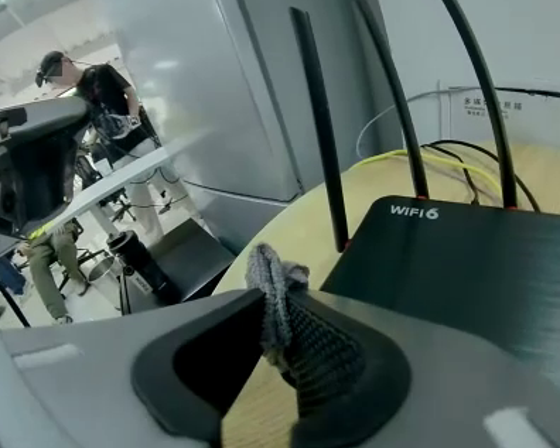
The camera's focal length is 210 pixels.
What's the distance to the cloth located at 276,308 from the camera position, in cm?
10.5
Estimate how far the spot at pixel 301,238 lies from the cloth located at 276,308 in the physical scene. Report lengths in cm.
13.2
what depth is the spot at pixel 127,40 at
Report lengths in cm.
32.3
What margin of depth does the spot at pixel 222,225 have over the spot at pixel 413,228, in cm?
47.8
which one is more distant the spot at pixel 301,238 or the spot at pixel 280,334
spot at pixel 301,238
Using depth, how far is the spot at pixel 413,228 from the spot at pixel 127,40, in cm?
65.4
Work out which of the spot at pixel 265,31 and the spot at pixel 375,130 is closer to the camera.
spot at pixel 265,31
